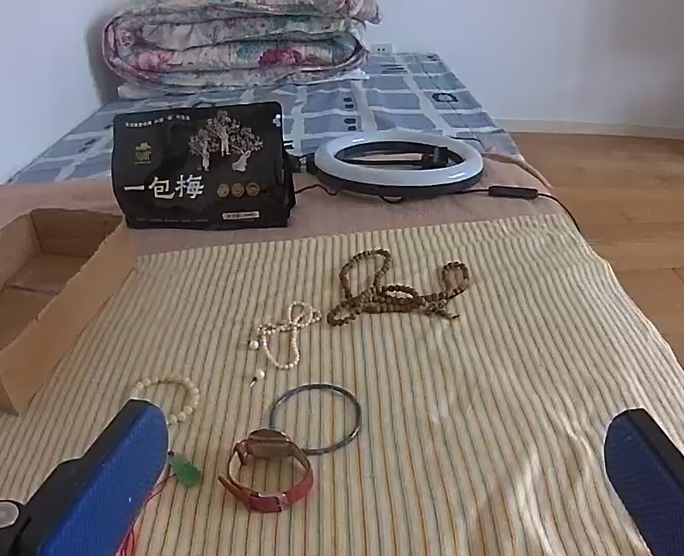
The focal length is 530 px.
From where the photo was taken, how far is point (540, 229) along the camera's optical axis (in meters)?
0.618

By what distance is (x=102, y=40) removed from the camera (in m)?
1.204

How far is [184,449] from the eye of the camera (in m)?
0.377

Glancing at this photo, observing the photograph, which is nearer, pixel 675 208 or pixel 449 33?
pixel 675 208

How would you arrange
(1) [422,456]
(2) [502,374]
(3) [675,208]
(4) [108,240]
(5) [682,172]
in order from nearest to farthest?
(1) [422,456] < (2) [502,374] < (4) [108,240] < (3) [675,208] < (5) [682,172]

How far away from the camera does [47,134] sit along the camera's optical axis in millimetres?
1082

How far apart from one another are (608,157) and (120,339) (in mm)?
1774

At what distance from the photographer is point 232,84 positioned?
1.338 m

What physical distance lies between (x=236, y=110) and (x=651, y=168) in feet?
5.203

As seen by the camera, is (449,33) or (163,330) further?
(449,33)

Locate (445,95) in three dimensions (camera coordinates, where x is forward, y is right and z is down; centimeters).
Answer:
(123.8, 25.2, -45.2)

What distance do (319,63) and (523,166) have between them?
0.739m

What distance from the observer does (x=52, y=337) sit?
43.5cm

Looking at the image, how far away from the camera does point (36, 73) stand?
3.286 ft

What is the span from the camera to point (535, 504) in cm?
31.8

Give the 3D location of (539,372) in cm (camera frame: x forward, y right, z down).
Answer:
(42.6, 16.8, 8.2)

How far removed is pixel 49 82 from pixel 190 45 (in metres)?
0.395

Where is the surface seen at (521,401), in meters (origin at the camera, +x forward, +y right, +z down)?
(0.397, 0.141, 0.100)

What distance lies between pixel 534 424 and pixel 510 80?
1.733 metres

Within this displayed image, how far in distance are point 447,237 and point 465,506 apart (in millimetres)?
353

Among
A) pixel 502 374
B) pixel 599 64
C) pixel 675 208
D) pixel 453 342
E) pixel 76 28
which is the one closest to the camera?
pixel 502 374

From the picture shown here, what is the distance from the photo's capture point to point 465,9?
1.665 metres

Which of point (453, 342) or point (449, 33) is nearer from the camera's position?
point (453, 342)
